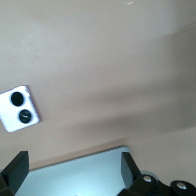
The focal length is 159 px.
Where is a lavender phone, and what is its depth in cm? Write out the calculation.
Pixel: (14, 108)
Opposite edges: (8, 90), (22, 128)
Apparent size = sqrt((22 - 8)^2 + (128 - 90)^2) = 40 px
Real size: about 8.7 cm
Distance from the camera = focal length * real size / apparent size = 159 * 8.7 / 40 = 34.6 cm
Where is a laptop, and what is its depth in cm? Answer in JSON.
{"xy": [77, 174], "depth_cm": 37.2}
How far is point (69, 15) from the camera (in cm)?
31.5
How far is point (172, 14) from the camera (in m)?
0.320
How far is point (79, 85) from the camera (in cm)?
34.0
